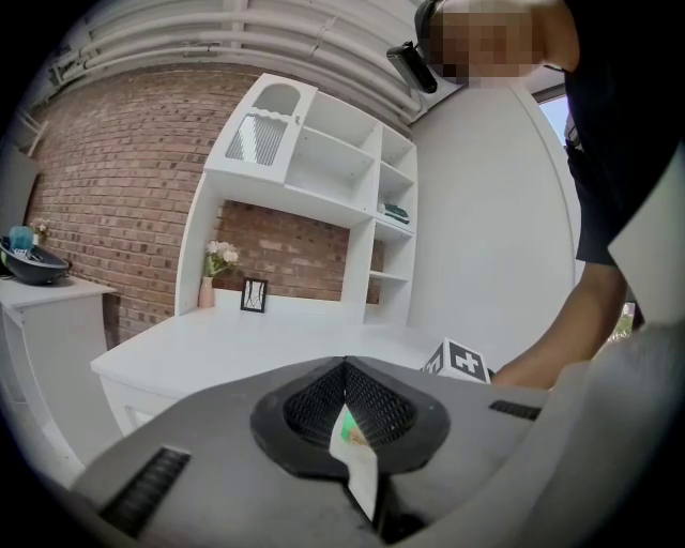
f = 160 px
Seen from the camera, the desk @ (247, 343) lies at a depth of 14.4 in.
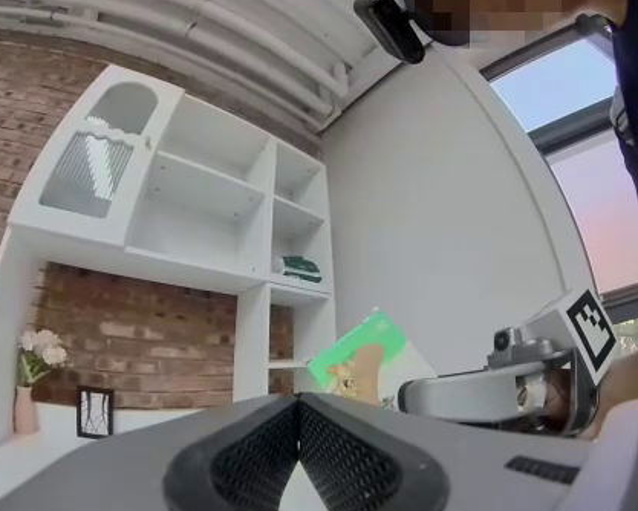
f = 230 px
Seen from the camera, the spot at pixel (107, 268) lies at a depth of 21.7 in.
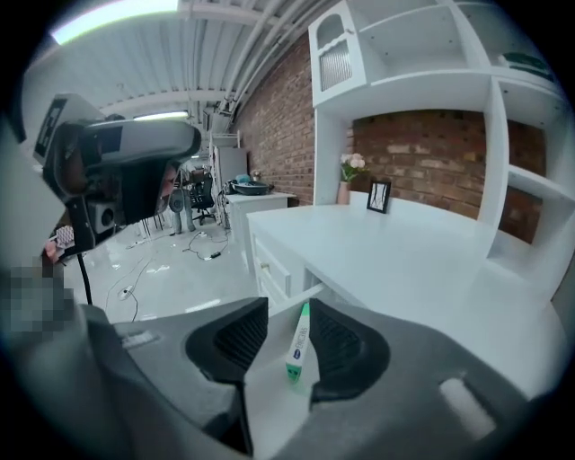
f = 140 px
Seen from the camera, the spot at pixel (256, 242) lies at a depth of 20.2 in.
